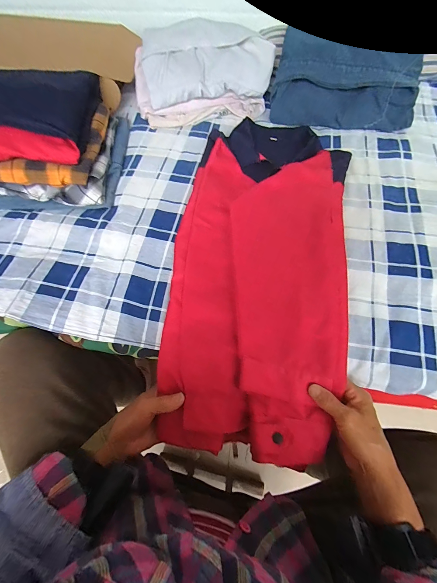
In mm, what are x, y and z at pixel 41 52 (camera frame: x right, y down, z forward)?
(-535, -723, 772)

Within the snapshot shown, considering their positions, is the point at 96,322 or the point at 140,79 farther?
the point at 140,79

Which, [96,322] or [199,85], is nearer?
[96,322]

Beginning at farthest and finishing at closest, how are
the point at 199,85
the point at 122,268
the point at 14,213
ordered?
the point at 199,85, the point at 14,213, the point at 122,268

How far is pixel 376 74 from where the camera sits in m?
0.58

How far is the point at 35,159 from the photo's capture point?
17.68 inches

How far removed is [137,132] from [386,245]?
2.020ft

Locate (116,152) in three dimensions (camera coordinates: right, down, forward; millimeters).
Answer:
(-234, -317, 582)

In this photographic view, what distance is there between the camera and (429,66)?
2.282 feet

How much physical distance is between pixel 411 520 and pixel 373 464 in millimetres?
57

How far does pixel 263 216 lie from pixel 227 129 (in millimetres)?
326

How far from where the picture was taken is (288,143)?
1.940 feet

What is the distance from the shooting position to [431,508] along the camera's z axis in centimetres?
34.6

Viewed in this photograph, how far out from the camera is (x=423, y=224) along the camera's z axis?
485mm

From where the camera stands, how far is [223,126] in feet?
2.11

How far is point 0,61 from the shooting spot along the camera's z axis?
29.96 inches

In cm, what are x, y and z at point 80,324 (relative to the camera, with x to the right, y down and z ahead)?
(-22.3, 5.3, 41.2)

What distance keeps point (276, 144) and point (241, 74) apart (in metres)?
0.17

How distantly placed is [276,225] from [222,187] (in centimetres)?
13.7

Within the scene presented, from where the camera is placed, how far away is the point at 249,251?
0.44 metres

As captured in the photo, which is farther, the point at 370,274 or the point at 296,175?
the point at 296,175

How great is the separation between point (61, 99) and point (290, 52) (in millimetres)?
536

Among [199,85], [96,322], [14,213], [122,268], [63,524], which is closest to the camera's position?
[63,524]
